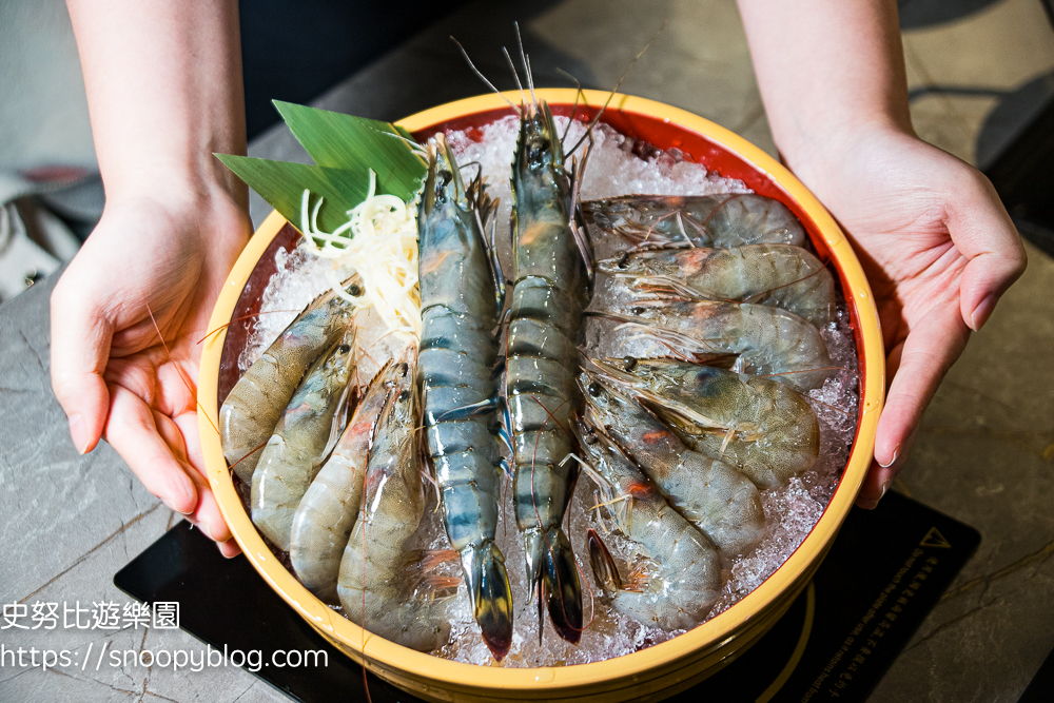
What does the raw shrimp seen at [544, 362] measure lengthwise? Measure in cm. Digits only.
23.4
Determine the physical width of the raw shrimp seen at [544, 362]. Measure in cm. Digits only.
3.0
